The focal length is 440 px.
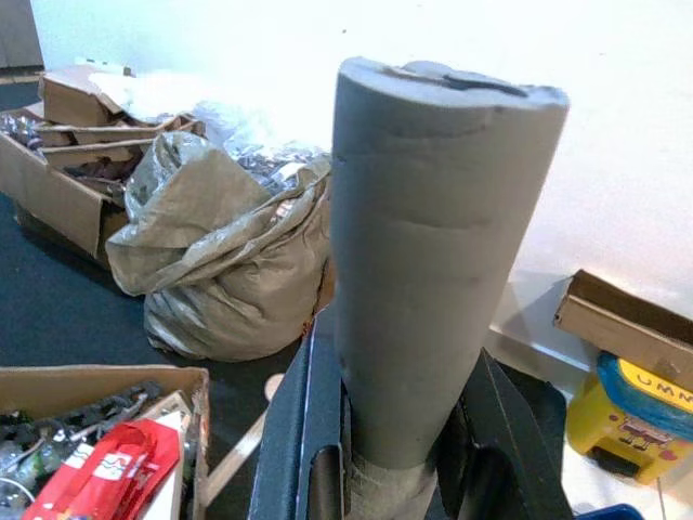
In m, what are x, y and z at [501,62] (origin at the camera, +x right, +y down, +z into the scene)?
(0.342, -0.426, 0.963)

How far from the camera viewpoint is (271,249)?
942 mm

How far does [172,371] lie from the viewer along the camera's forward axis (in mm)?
824

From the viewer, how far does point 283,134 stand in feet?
3.702

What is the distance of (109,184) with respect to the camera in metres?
1.127

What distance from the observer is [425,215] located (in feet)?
0.202

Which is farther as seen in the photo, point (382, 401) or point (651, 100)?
point (651, 100)

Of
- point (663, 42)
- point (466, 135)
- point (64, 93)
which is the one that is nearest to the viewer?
point (466, 135)

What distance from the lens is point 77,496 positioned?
66.3 centimetres

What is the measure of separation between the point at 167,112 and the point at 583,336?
114.5 cm

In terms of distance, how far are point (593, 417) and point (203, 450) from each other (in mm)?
872

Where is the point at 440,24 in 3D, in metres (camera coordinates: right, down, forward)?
(0.211, -0.520, 0.985)

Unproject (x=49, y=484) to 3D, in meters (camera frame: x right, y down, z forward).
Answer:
(-0.455, 0.350, 0.678)

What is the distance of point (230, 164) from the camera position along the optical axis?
98.0cm

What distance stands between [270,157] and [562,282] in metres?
0.798

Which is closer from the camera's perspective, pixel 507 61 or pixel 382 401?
pixel 382 401

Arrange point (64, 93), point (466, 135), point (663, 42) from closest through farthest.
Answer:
point (466, 135) < point (663, 42) < point (64, 93)

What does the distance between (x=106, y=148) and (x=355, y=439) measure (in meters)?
1.202

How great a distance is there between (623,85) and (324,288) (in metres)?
0.771

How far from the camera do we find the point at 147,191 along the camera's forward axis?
96.3cm

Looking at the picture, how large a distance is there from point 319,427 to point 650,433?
1163mm

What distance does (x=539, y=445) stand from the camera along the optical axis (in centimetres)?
6.8

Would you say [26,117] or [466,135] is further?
[26,117]
